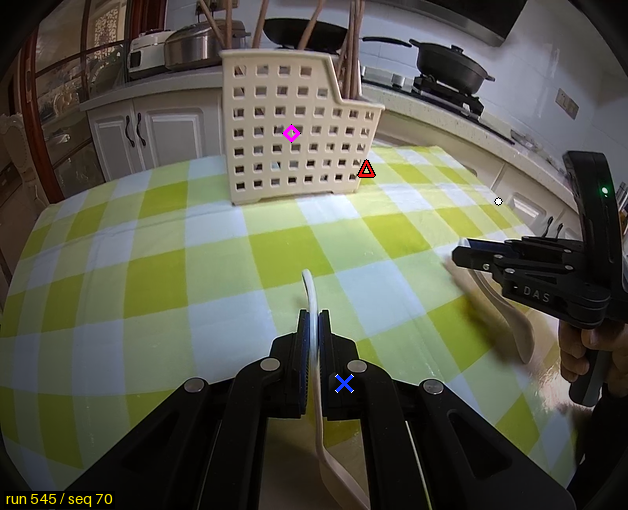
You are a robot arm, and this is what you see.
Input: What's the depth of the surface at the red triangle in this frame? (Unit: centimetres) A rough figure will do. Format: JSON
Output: {"estimate_cm": 32}
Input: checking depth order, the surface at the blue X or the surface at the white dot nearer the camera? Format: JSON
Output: {"estimate": "surface at the blue X"}
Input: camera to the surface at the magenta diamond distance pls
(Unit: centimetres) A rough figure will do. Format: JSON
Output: {"estimate_cm": 19}
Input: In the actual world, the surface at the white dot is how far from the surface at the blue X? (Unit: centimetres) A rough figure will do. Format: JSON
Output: {"estimate_cm": 45}
